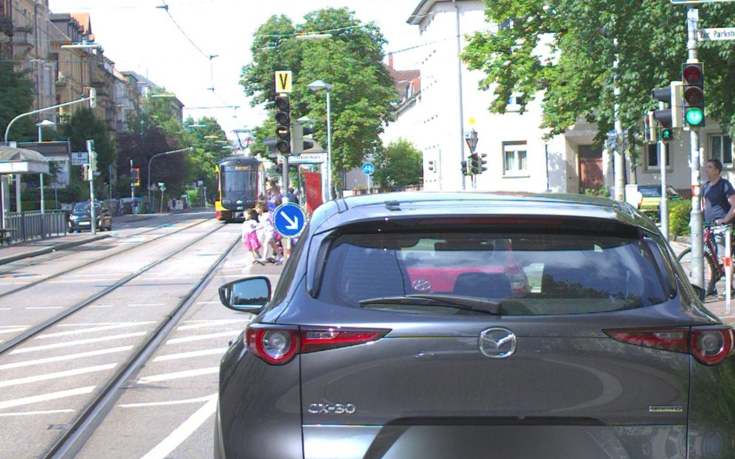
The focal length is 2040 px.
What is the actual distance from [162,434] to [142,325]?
34.7 ft

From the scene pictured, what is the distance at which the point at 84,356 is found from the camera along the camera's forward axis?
19.2 metres

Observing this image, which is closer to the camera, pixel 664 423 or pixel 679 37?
pixel 664 423

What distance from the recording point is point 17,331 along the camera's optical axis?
2319 cm

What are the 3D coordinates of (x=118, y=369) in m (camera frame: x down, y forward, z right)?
(1.20, 17.75, -2.15)

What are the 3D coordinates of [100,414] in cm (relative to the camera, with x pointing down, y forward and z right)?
(126, 1413, -184)

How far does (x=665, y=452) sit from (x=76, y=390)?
33.8ft

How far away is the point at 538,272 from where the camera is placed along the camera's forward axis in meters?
8.33

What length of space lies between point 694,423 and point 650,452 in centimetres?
16

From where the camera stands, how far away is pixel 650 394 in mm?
6084

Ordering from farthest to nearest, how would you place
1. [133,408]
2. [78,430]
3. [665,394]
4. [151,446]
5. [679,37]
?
[679,37] → [133,408] → [78,430] → [151,446] → [665,394]

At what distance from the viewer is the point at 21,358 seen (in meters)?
19.2

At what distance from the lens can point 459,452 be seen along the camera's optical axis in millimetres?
6158

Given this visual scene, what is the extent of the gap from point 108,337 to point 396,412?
15713 mm

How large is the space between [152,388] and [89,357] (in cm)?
314

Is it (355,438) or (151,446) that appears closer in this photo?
(355,438)

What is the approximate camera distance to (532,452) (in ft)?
20.2

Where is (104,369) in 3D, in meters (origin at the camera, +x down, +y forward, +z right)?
(1.20, 17.74, -2.27)

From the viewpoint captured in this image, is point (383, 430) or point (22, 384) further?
point (22, 384)

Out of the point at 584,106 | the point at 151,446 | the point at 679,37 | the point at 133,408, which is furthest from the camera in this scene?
the point at 584,106

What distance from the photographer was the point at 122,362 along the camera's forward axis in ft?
60.2

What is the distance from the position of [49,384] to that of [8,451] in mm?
4347

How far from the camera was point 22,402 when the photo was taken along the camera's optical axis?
15.1 meters
